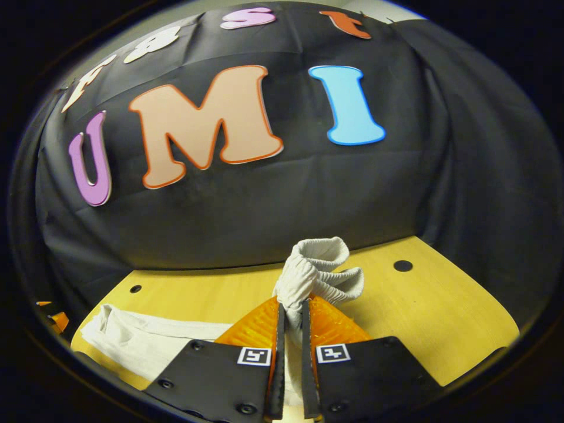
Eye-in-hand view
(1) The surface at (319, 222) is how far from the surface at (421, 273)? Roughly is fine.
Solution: Best guess: 10 inches.
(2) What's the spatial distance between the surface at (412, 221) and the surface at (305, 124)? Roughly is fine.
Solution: About 15 inches, straight-line.
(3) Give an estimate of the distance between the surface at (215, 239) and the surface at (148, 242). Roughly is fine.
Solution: 8 inches or so.
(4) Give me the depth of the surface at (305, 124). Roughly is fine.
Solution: 12 inches from the camera.
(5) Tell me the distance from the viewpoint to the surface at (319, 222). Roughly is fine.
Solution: I'd estimate 15 inches.
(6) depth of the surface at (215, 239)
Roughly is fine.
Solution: Maybe 15 inches.
